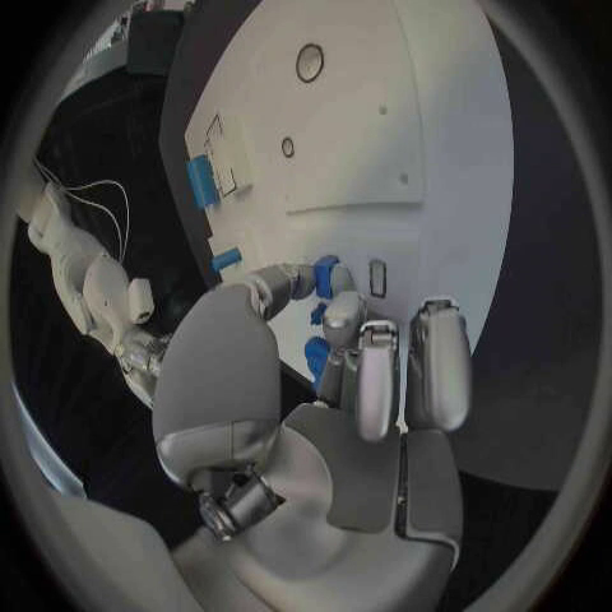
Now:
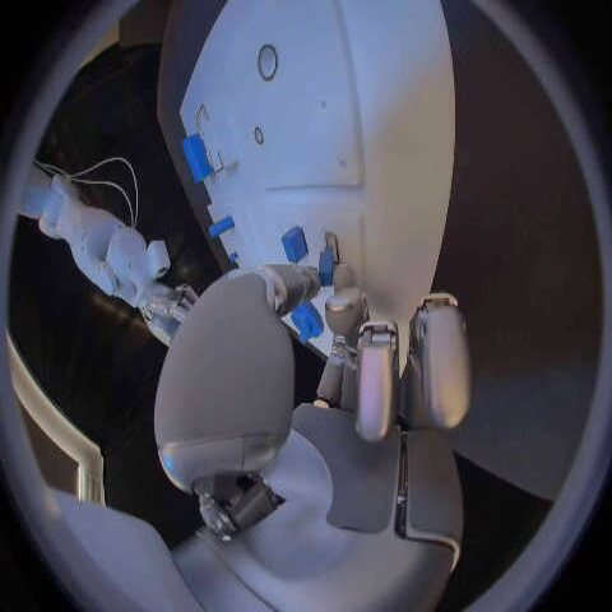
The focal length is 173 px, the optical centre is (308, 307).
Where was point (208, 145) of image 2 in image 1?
[217, 166]
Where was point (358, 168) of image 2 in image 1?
[422, 186]
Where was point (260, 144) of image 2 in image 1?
[289, 158]
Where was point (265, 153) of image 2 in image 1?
[294, 168]
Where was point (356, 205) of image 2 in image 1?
[413, 230]
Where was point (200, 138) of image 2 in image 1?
[208, 159]
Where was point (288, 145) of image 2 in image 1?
[331, 156]
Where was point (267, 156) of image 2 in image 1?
[297, 171]
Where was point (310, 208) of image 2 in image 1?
[349, 235]
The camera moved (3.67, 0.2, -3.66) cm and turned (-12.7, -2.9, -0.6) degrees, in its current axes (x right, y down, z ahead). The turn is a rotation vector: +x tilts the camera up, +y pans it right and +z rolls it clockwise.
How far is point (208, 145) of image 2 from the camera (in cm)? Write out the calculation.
Match in image 1: (217, 166)
Lens distortion: too large to triangulate
Depth ≈ 17.9 cm
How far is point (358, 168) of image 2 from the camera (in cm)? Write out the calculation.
Match in image 1: (422, 186)
Lens distortion: too large to triangulate
Depth ≈ 9.7 cm
